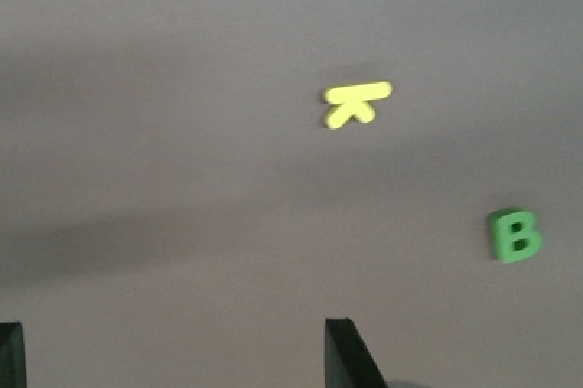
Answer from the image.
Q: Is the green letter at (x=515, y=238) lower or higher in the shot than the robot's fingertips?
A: higher
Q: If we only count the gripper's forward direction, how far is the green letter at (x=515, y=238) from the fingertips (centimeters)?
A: 15.2
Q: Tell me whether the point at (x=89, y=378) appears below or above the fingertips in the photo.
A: below
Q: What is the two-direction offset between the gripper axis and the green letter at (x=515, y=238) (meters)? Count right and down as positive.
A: [0.187, 0.021]
